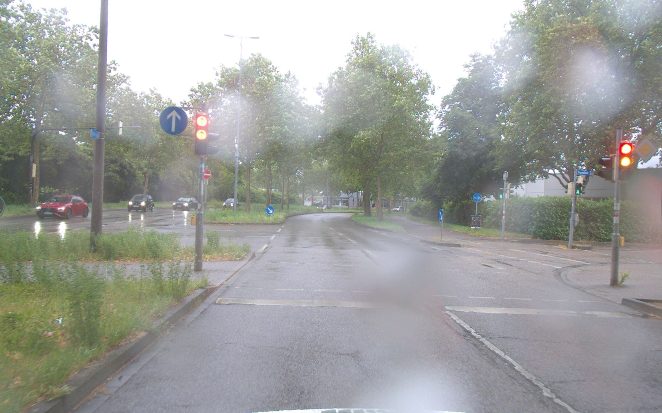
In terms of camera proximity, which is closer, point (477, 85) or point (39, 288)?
point (39, 288)

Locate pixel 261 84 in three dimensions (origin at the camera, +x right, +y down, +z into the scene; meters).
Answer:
(-5.71, -8.65, 42.70)

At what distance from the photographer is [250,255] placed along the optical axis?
14.6 meters

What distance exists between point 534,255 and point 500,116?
28363 mm

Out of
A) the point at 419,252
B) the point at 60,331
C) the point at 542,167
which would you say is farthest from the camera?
the point at 542,167

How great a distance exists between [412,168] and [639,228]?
69.2 feet

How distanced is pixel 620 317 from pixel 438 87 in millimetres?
40711

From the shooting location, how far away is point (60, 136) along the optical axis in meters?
47.2

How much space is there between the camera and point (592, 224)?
34439mm

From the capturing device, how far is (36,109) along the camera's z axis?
3663 cm

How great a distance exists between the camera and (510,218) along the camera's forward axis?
3844 cm

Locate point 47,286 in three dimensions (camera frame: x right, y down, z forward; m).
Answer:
(-4.18, 1.15, 8.06)

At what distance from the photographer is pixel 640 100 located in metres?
41.4

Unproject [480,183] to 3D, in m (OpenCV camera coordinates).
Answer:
(12.76, -1.68, 49.27)

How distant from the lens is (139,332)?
18.8 ft

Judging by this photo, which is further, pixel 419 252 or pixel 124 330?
pixel 419 252

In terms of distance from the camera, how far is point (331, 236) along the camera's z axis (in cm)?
2567

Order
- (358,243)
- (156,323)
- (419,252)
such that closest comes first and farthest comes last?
(156,323), (419,252), (358,243)

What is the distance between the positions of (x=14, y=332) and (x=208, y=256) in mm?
8512

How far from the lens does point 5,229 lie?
14.4 meters

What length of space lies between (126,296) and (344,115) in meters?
36.9

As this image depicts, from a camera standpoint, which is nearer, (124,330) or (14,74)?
(124,330)

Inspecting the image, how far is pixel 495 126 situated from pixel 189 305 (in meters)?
42.9
